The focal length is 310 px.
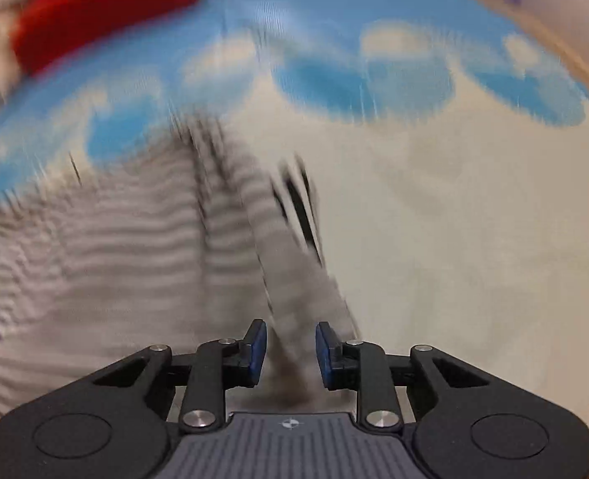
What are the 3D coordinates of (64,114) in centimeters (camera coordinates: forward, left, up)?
(41.7, 41.3, 23.3)

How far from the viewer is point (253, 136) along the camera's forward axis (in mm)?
308

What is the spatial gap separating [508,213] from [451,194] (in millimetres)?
61

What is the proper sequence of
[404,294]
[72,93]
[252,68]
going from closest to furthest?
[404,294]
[252,68]
[72,93]

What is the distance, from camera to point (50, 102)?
471mm

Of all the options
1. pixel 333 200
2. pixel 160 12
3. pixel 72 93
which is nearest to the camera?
pixel 333 200

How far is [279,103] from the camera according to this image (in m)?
0.33

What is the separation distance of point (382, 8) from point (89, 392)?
709mm

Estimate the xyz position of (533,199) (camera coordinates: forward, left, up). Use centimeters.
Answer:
(24.3, -23.9, 4.4)

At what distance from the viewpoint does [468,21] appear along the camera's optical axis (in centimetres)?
47.1

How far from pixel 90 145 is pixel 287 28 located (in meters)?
0.36

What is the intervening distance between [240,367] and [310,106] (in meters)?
0.30

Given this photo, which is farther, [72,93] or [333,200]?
[72,93]

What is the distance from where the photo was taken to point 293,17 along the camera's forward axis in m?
0.48

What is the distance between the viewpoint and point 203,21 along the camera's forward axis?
20.67 inches

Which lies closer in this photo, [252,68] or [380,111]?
[380,111]

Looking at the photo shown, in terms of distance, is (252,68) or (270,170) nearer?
(270,170)

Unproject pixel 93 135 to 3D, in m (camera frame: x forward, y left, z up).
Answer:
(0.360, 0.285, 0.153)

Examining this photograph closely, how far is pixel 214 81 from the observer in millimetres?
375

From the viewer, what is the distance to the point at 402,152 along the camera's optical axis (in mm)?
280

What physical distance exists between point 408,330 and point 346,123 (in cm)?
21.3

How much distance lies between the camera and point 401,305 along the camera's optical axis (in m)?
0.21

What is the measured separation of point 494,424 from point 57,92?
0.82m
